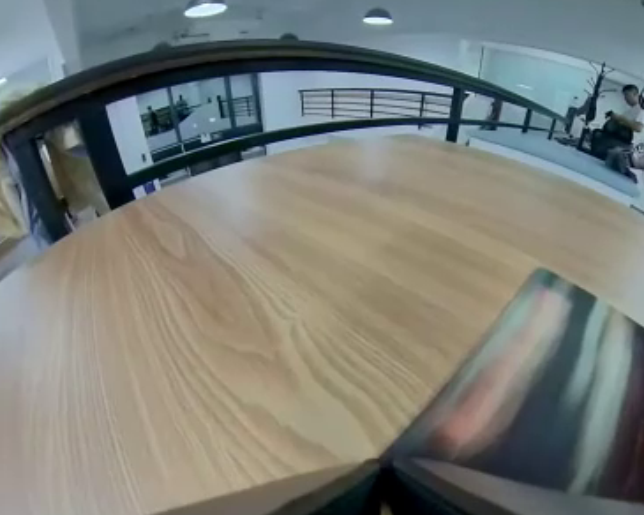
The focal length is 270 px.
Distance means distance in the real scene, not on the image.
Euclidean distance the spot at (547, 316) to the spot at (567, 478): 12 centimetres.
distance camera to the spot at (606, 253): 22 centimetres.
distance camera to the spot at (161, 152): 552 centimetres.
